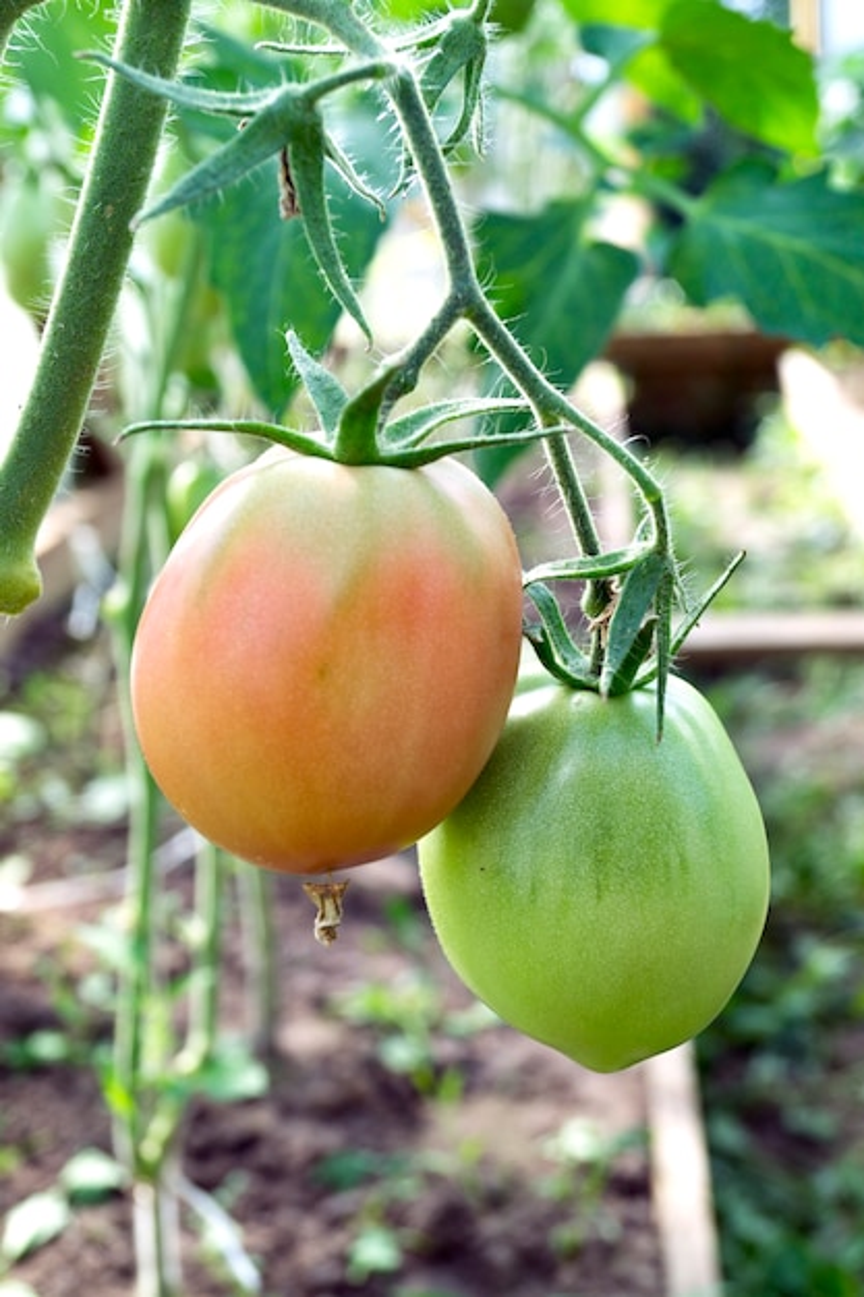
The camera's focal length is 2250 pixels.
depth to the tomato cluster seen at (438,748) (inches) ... 13.8
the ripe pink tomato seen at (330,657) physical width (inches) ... 2.3
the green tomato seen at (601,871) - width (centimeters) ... 5.9
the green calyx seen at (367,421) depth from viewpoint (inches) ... 13.7
